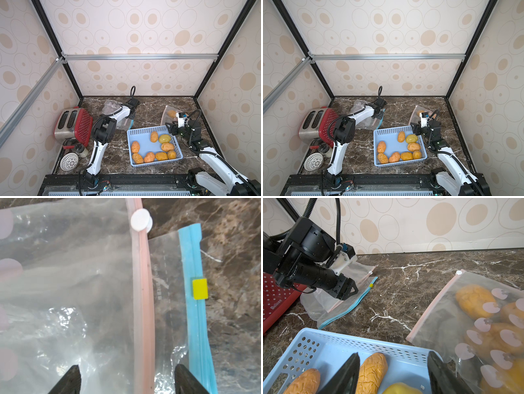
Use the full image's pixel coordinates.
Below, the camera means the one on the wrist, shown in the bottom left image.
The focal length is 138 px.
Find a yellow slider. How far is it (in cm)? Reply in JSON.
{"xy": [200, 289], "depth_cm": 10.6}
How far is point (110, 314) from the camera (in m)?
0.130
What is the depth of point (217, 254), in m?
0.107
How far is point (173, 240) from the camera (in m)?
0.116
